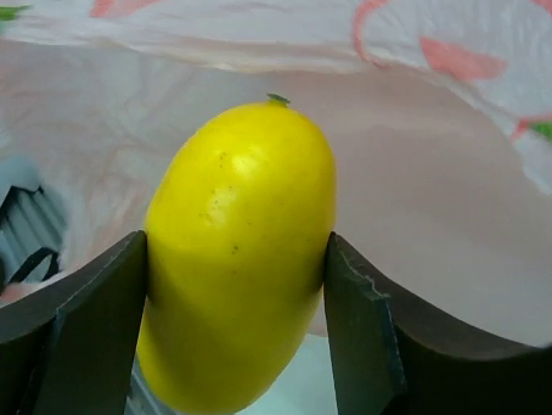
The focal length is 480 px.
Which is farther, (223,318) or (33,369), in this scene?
(223,318)

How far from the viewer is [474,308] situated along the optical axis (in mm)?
251

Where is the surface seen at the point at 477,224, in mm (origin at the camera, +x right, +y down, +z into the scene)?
(109, 9, 261)

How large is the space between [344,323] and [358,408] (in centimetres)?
2.0

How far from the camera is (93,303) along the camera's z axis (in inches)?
3.72

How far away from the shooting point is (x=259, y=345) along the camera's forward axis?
0.439ft

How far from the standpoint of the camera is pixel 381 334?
0.084 meters

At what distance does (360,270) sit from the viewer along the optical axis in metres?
0.115

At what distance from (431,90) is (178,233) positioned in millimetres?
228

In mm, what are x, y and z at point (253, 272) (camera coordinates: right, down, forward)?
(-6, 17, 124)

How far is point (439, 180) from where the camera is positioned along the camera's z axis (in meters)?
0.282

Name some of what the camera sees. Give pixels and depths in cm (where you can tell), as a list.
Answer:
- bag (451, 77)
- fruit (236, 272): 12.3 cm

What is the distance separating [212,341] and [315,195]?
0.049 m

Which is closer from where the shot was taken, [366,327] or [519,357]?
[519,357]

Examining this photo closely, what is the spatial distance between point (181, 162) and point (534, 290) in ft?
0.625

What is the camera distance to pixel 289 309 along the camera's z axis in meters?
0.134

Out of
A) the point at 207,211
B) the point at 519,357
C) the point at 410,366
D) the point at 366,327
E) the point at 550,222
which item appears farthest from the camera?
the point at 550,222

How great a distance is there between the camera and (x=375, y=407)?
0.290ft
